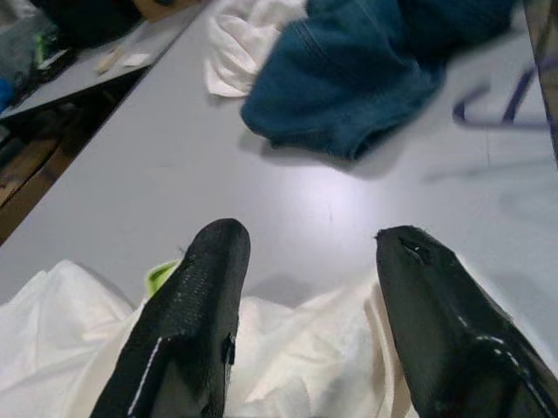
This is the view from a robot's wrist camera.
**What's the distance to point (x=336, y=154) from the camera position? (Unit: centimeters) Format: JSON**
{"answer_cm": 33.3}

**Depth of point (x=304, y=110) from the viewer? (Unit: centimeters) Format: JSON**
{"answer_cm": 36.2}

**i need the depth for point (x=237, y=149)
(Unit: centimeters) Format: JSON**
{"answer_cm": 43.7}

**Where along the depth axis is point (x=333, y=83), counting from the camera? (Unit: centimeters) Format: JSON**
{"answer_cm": 35.2}

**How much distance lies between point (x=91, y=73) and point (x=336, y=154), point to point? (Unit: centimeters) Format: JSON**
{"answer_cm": 97.9}

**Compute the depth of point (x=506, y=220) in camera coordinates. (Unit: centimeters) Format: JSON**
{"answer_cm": 24.2}

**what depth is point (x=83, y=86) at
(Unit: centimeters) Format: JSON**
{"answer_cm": 97.1}

